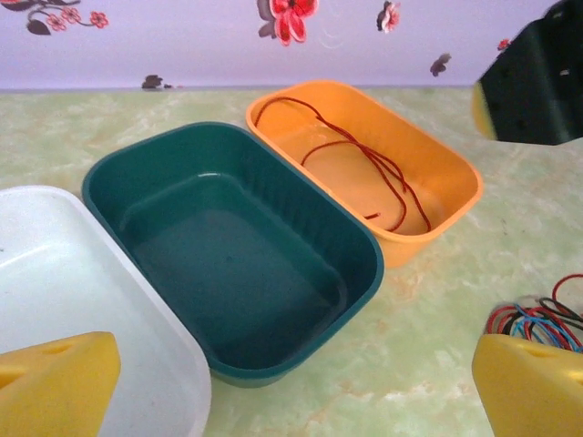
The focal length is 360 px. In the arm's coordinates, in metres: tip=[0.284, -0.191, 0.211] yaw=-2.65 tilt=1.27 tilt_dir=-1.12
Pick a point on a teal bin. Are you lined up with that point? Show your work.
Teal bin: pixel (260, 263)
Where the gripper would land if lowered vertically: below the image
Offset right in the image ~ -0.009 m
Offset up in the image ~ 0.153 m
Image right, in the arm's axes = (cos(yaw), sin(yaw)) = (cos(-2.65), sin(-2.65)) = (-0.882, -0.472)
Image up, in the arm's axes = (-sin(yaw), cos(yaw)) = (0.472, -0.882)
Move = offset right * image right + offset up * image up = -0.009 * (-0.882, -0.472) + 0.153 * (0.472, -0.882) = (0.080, -0.131) m
Target = tip + move = (0.284, -0.191) + (0.080, -0.131) = (0.364, -0.322) m
Length of the move = sqrt(0.080**2 + (-0.131)**2) = 0.153 m
Lined up (within 0.02 m)? 0.153 >= 0.02, so no
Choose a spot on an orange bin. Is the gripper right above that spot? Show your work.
Orange bin: pixel (446, 182)
Where the gripper would land if lowered vertically: below the image
Offset right in the image ~ 0.188 m
Offset up in the image ~ 0.261 m
Image right, in the arm's axes = (cos(yaw), sin(yaw)) = (cos(-2.65), sin(-2.65)) = (-0.882, -0.472)
Image up, in the arm's axes = (-sin(yaw), cos(yaw)) = (0.472, -0.882)
Move = offset right * image right + offset up * image up = 0.188 * (-0.882, -0.472) + 0.261 * (0.472, -0.882) = (-0.043, -0.319) m
Target = tip + move = (0.284, -0.191) + (-0.043, -0.319) = (0.241, -0.510) m
Length of the move = sqrt((-0.043)**2 + (-0.319)**2) = 0.322 m
Lined up (within 0.02 m)? 0.322 >= 0.02, so no
